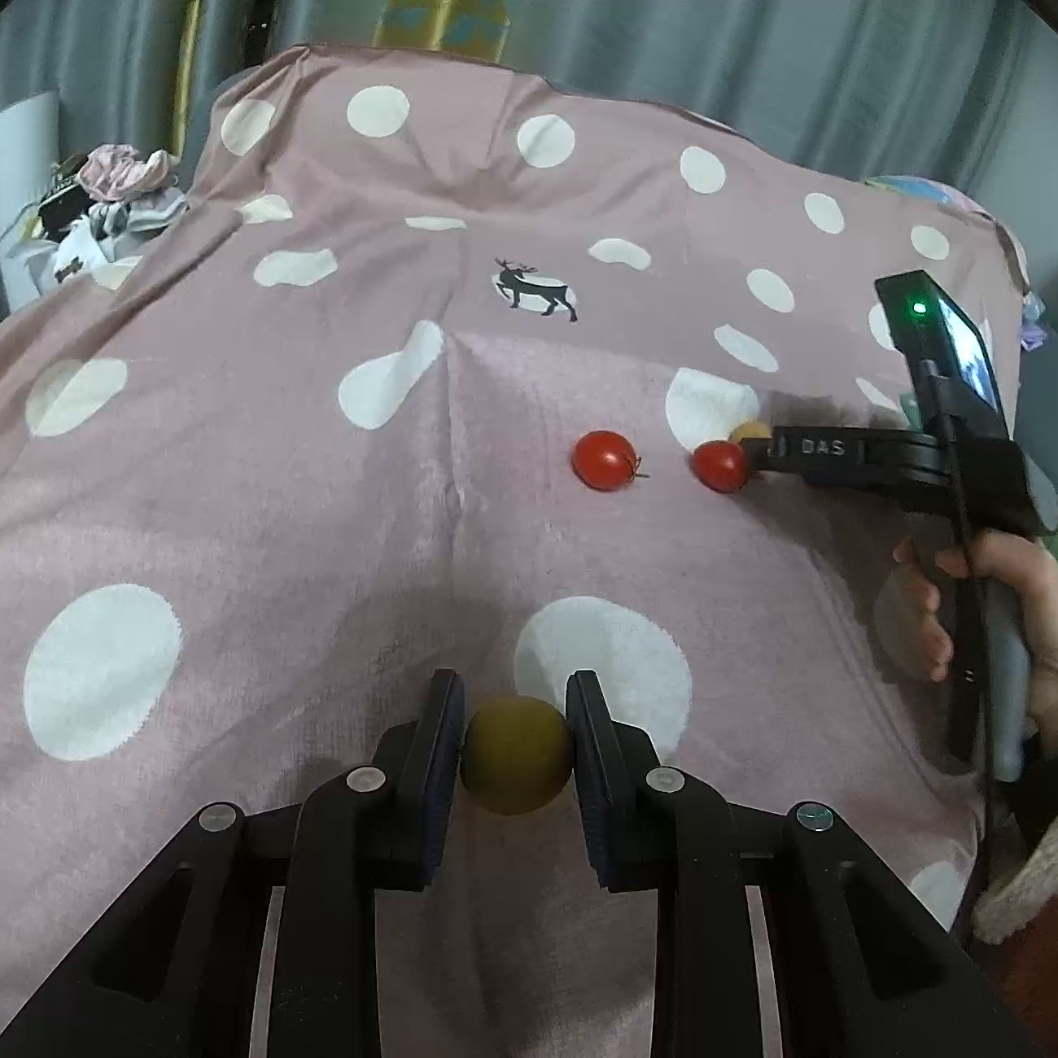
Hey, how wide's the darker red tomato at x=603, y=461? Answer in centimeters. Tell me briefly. About 2.9 cm.
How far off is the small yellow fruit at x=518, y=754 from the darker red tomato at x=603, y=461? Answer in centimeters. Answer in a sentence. It comes to 14.7 cm.
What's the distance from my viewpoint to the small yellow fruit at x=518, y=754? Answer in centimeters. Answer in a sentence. It's 10.6 cm away.
